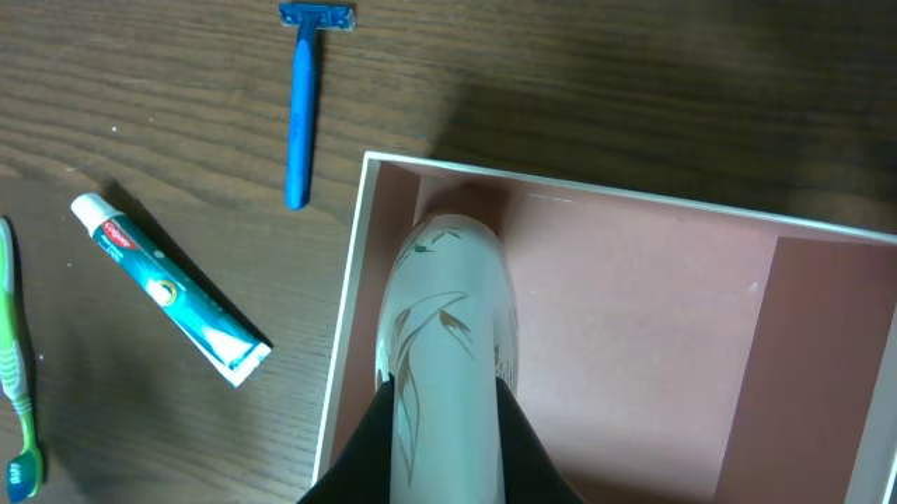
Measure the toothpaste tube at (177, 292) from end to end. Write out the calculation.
Physical size ≈ 14.4 cm
Edges: (81, 196), (253, 368)
Size in the image = √((253 − 81)² + (368 − 196)²) = 243 px
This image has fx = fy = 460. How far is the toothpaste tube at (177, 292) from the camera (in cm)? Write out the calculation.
Depth = focal length × physical size / size in the image = 460 × 14.4 / 243 = 27.3 cm
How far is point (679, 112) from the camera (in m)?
0.230
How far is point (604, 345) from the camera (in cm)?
24.4
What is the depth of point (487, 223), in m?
0.248
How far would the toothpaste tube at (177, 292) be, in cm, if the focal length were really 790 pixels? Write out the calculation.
Depth = focal length × physical size / size in the image = 790 × 14.4 / 243 = 46.8 cm
